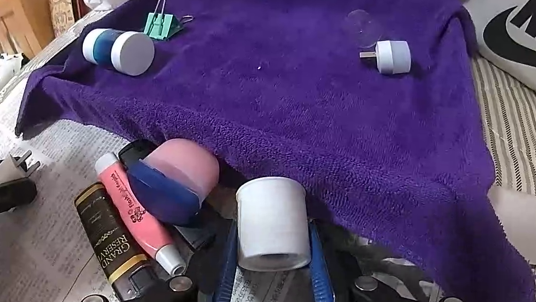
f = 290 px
> To centre the pink tube in the photo, should the pink tube be slid left or right, as seen from the camera?
Right.
> Would cropping away the left half of the photo leave the part of the pink-and-blue case seen at (172, 177) in it?
No.
> Could the gripper sweep through the whole right half of the photo and hit the dark bottle seen at (112, 242)?
No.
> To move the dark bottle seen at (112, 242) toward the middle of the image, do I slide it right or left?
Right.
